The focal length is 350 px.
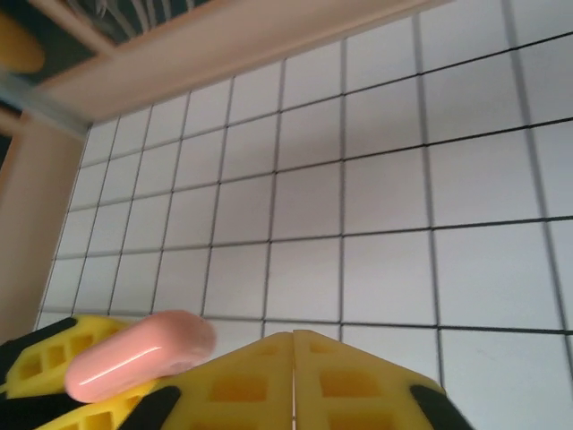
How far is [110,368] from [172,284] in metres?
0.40

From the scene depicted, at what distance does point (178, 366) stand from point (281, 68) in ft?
1.66

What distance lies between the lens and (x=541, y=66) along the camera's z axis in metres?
0.37

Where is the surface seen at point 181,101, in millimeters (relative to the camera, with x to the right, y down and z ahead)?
(-196, -218, 657)

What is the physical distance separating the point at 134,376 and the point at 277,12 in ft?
1.73

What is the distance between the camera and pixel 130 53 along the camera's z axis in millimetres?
620

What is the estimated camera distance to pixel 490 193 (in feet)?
1.17

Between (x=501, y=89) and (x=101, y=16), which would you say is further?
(x=101, y=16)

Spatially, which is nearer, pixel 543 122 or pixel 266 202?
pixel 543 122

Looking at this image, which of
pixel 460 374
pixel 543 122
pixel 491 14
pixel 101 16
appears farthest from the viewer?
pixel 101 16

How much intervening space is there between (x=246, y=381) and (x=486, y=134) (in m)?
0.40

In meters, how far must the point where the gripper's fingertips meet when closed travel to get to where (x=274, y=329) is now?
0.35

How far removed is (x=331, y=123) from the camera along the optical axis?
477 mm

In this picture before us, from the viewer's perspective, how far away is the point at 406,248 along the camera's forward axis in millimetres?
380

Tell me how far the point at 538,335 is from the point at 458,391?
85mm

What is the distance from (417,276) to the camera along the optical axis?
0.37 metres

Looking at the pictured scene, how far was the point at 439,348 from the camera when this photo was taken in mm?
336

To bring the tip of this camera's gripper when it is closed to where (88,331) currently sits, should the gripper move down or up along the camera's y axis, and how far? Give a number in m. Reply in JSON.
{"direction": "down", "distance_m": 0.019}

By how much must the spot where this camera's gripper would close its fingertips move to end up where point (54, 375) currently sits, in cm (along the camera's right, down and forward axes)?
(-10.6, 3.6, 6.4)

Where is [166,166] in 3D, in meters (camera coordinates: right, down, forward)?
(-0.209, -0.092, 0.619)

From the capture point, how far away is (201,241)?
525 mm

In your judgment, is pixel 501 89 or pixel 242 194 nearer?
pixel 501 89

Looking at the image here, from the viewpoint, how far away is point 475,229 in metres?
0.35

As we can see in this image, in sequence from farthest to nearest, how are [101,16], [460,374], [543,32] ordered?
[101,16]
[543,32]
[460,374]

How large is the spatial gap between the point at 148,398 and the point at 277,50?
596 mm

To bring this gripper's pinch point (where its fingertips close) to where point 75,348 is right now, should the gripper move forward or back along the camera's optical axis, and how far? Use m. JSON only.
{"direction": "forward", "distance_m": 0.071}

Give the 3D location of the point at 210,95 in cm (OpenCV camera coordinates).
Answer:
(-13.3, -21.7, 62.1)
